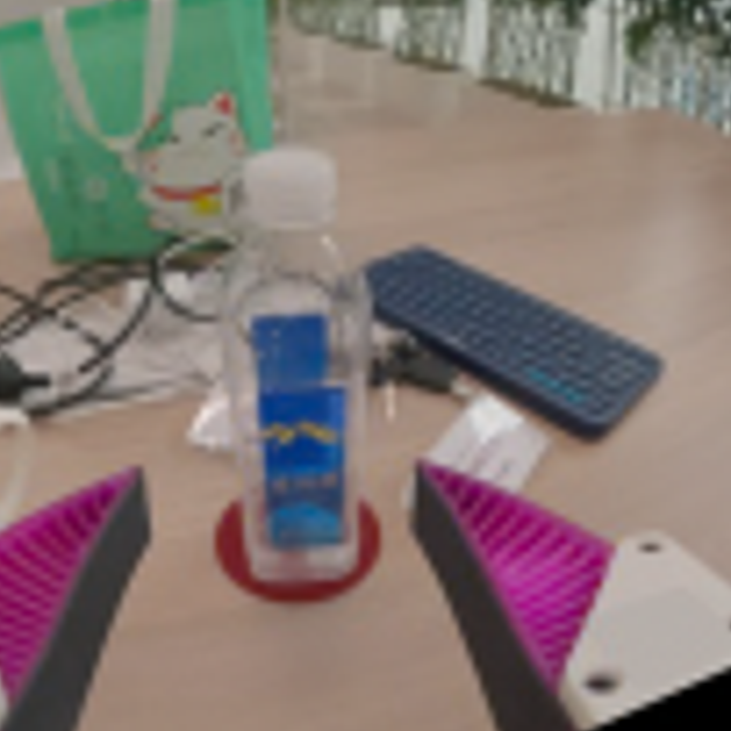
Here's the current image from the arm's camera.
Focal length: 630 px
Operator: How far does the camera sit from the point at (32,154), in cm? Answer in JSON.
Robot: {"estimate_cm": 51.7}
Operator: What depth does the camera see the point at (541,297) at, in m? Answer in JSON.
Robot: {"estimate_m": 0.561}
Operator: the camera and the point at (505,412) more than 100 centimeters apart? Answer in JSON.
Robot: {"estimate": false}
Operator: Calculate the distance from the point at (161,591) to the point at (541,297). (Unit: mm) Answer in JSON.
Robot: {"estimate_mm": 412}
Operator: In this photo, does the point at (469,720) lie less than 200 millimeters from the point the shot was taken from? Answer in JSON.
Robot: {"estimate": false}
